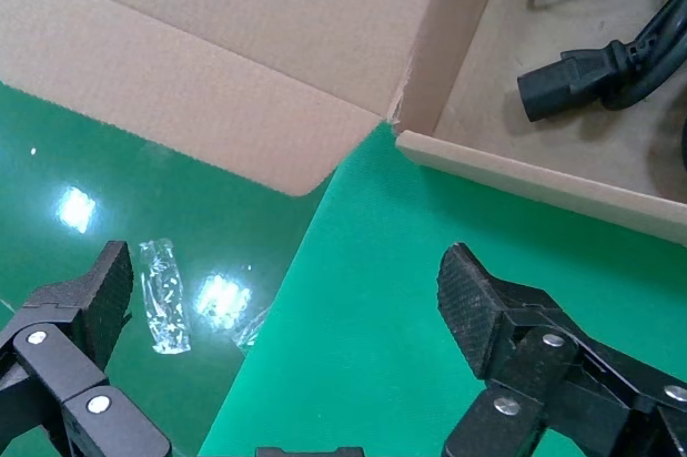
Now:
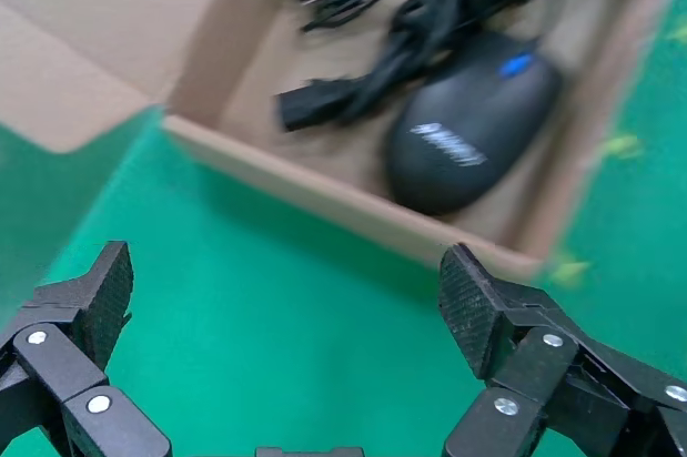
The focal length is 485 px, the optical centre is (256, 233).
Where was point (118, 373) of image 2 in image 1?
[365, 397]
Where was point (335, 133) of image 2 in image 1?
[603, 111]
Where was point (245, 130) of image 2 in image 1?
[476, 123]
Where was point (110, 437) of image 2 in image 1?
on the gripper
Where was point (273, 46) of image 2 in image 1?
[499, 13]
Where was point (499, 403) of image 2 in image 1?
on the gripper
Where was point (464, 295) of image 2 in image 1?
on the gripper
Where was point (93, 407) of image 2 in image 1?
on the gripper
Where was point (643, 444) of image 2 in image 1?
on the gripper
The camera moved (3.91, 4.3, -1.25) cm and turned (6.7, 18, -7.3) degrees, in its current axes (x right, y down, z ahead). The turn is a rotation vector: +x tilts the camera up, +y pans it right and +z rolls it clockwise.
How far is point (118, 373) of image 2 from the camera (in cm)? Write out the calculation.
Match in image 1: (365, 397)
Lens distortion: small
Without the rotation = (365, 397) rotated by (-6.7, -18, 7.3) degrees = (186, 464)
Disparity in y = 464 - 373 = 91 px
Pixels from centre = 464 - 233 = 231 px
Depth = (focal length * move down - pixels from centre * move ahead) / disparity = (485 * 4.3 - 231 * (-1.25)) / 91 = (2085.5 - (-288.75)) / 91 = 2374.25 / 91 = 26.1 cm
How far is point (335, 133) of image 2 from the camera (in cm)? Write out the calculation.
Match in image 1: (603, 111)
Lens distortion: small
Without the rotation = (603, 111) rotated by (-6.7, -18, 7.3) degrees = (413, 212)
Disparity in y = 212 - 133 = 79 px
Pixels from centre = 212 - 233 = -21 px
Depth = (focal length * move down - pixels from centre * move ahead) / disparity = (485 * 4.3 - (-21) * (-1.25)) / 79 = (2085.5 - 26.25) / 79 = 2059.25 / 79 = 26.1 cm
